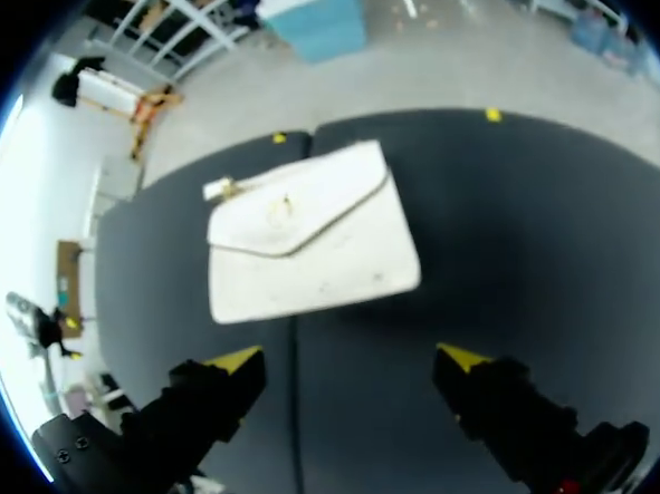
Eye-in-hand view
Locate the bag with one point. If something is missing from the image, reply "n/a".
(309, 233)

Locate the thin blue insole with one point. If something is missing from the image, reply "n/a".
n/a

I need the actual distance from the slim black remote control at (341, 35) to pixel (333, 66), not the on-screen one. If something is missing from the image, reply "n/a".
n/a

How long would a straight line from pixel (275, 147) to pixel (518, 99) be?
About 53.1 in.

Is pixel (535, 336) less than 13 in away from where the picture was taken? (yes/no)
Yes.

